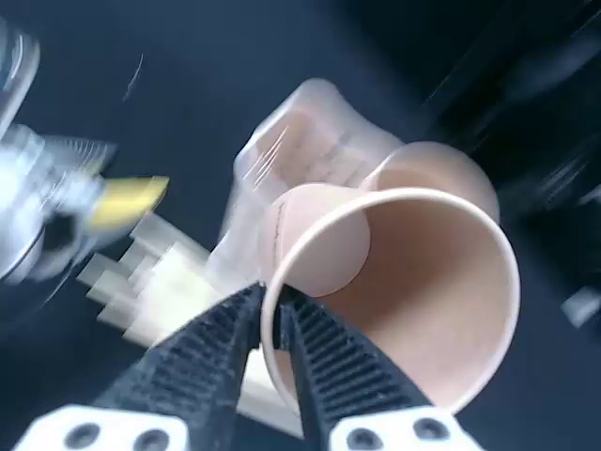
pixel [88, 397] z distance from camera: 30.7 centimetres
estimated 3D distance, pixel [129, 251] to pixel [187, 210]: 5.9 centimetres
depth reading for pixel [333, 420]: 8.2 centimetres
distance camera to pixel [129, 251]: 35.0 centimetres
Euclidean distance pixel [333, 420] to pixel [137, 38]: 43.4 centimetres
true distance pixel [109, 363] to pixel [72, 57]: 27.6 centimetres
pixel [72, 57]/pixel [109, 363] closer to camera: Pixel [109, 363]
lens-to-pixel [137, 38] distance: 42.1 centimetres
